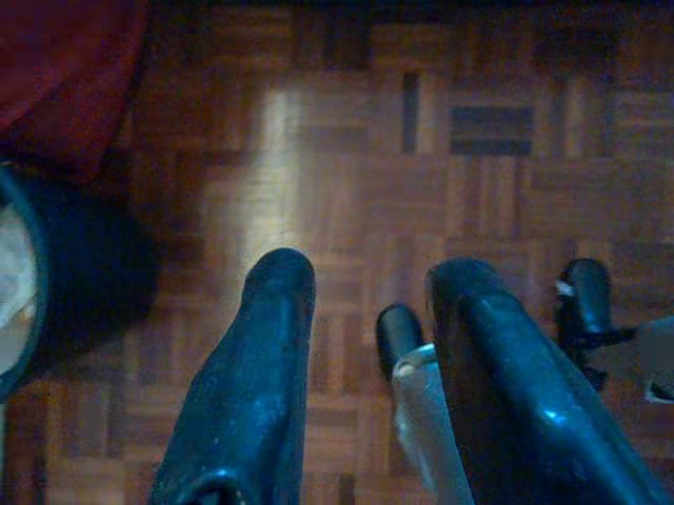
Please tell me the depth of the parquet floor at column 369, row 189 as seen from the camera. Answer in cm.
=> 66.3 cm
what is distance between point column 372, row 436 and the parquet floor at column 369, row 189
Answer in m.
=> 0.389 m
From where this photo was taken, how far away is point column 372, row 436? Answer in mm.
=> 674 mm
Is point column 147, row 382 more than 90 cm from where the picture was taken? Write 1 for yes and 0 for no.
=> 0
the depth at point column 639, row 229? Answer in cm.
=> 63.2 cm
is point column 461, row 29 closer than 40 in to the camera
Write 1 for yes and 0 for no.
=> 1
